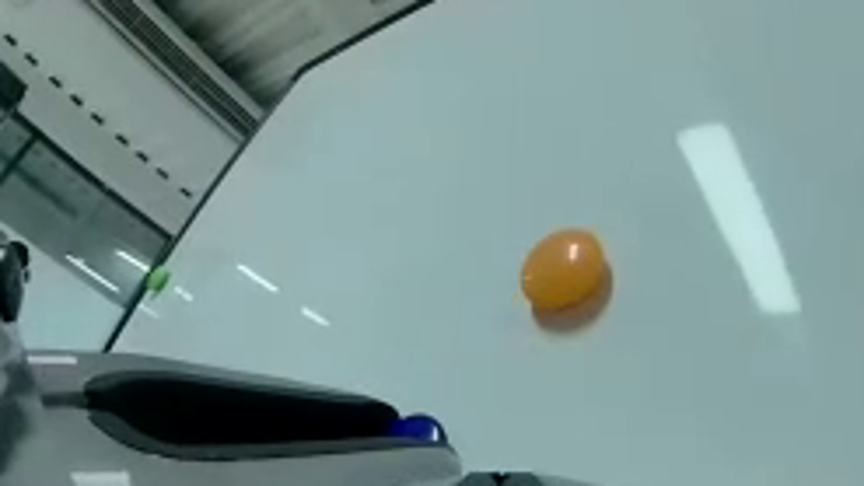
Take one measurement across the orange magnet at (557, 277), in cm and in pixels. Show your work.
Real size ≈ 2.7 cm
Edge pixels: (529, 299), (599, 246)
Apparent size = √((599 − 529)² + (299 − 246)²) = 88 px
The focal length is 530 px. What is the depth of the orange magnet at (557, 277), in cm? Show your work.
Depth = focal length × real size / apparent size = 530 × 2.7 / 88 = 16.3 cm
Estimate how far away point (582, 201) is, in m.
0.193
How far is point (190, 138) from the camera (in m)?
2.847
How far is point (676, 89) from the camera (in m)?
0.201
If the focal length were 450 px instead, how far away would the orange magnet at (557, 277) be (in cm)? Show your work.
Depth = focal length × real size / apparent size = 450 × 2.7 / 88 = 13.8 cm
